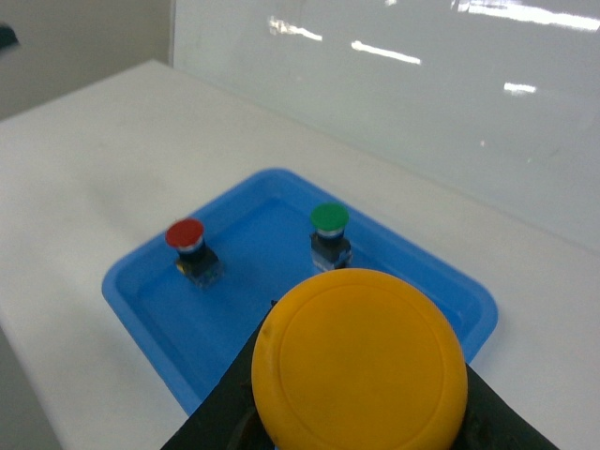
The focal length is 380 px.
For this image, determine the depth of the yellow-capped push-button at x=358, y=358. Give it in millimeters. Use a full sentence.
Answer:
The depth of the yellow-capped push-button at x=358, y=358 is 65 mm.
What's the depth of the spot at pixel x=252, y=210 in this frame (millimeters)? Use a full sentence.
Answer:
Relative to the camera, the spot at pixel x=252, y=210 sits at a depth of 480 mm.
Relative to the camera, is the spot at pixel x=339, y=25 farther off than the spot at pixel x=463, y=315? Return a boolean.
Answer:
True
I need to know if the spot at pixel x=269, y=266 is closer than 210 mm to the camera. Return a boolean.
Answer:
False
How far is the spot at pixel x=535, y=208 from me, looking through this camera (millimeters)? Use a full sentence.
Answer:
Measured from the camera, the spot at pixel x=535, y=208 is 441 mm away.
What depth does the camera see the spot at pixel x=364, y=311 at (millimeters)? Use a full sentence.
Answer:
The distance between the camera and the spot at pixel x=364, y=311 comes out to 69 mm.
